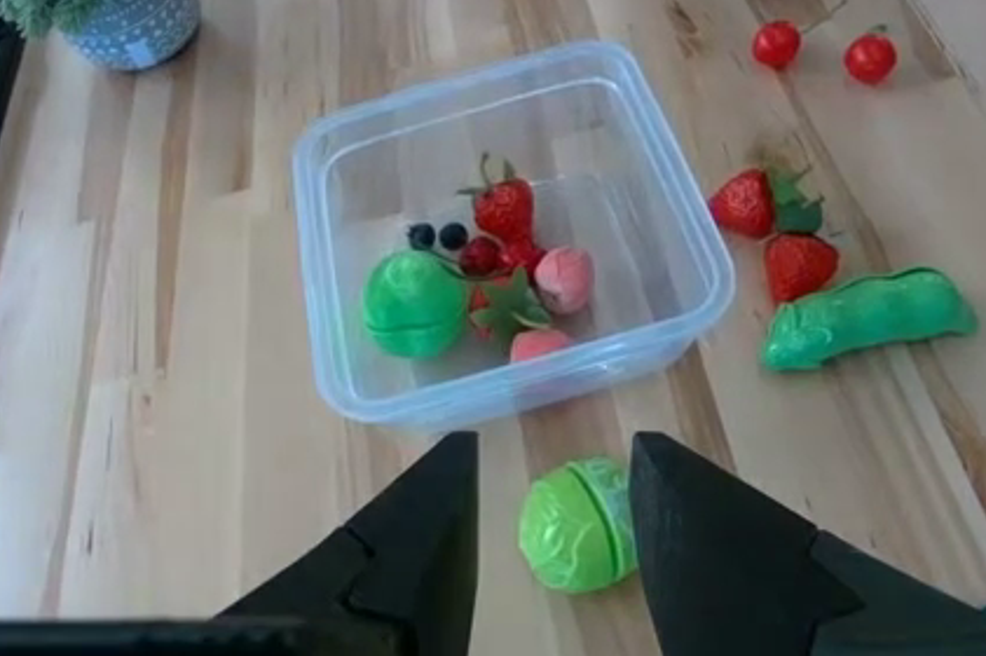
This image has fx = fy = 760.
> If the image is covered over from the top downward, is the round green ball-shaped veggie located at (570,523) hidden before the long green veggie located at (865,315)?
no
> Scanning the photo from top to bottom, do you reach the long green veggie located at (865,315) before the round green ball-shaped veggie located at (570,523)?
yes
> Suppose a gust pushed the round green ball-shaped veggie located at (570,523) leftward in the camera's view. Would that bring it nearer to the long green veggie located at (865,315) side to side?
no
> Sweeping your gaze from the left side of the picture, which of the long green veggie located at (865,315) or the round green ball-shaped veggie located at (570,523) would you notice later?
the long green veggie
